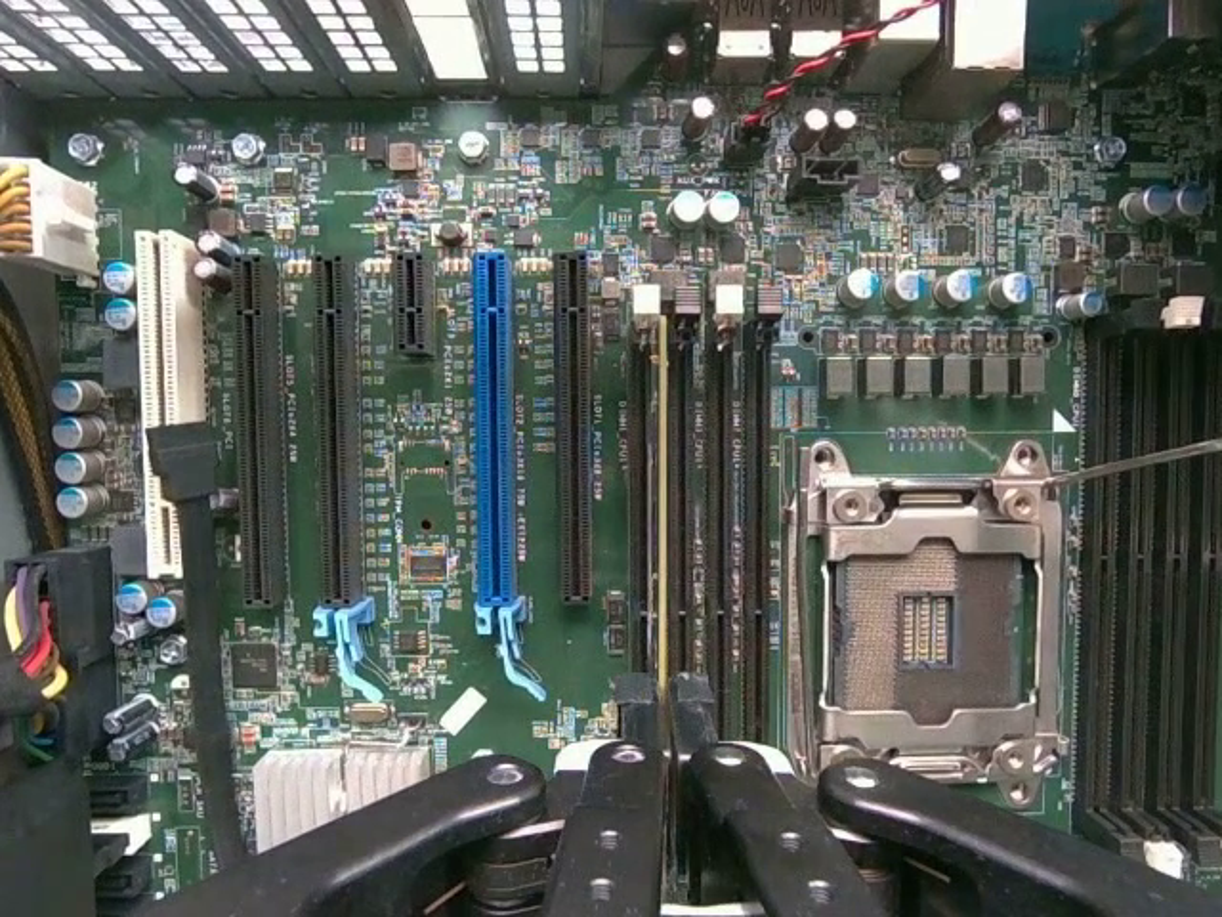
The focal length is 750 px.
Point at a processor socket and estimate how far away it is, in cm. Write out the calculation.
Location: (936, 658)
Endpoints: (820, 627), (1059, 621)
Size in the image = √((1059 − 820)² + (627 − 621)²) = 239 px
Physical size ≈ 6.8 cm
Depth = focal length × physical size ÷ size in the image = 750 × 6.8 ÷ 239 = 21.3 cm
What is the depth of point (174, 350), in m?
0.185
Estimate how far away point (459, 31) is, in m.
0.166
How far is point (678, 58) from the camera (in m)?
0.190
